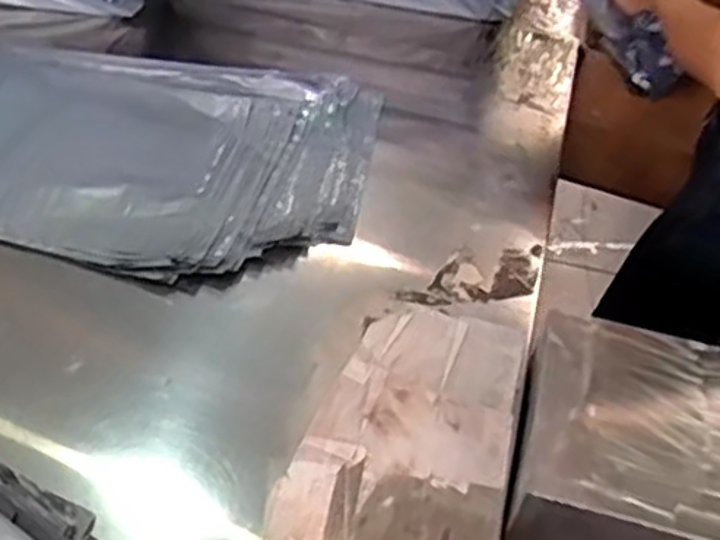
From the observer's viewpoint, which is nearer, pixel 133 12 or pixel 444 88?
pixel 133 12

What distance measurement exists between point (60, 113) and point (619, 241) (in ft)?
5.751

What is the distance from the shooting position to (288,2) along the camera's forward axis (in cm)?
158.1

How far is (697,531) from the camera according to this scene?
2.528ft

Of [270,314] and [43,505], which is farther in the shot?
[270,314]

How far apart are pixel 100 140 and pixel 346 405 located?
518 mm

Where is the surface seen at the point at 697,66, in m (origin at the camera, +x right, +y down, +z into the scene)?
(0.405, -0.247, 1.138)

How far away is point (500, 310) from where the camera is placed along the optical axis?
105.6 cm

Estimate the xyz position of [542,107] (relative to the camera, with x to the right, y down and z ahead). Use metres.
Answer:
(0.275, -0.248, 1.398)

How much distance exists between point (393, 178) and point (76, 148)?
0.817 meters

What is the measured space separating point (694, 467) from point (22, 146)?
2.876 feet

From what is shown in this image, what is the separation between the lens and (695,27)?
1.103 m

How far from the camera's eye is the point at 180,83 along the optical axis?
1.272 meters

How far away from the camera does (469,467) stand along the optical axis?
0.884m

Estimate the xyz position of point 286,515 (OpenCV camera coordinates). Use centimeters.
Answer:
(-6.9, 23.2, 81.5)

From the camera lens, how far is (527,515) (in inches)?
31.84

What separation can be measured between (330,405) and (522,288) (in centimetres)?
30.7

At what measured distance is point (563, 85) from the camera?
144.6 cm

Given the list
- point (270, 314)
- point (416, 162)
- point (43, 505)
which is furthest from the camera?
point (416, 162)

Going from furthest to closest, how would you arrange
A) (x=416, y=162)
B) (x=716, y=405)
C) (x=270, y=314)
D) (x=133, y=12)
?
(x=416, y=162), (x=133, y=12), (x=270, y=314), (x=716, y=405)

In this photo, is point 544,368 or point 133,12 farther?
point 133,12

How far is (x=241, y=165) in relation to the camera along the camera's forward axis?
116.5 centimetres

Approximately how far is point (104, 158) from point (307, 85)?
1.095 feet
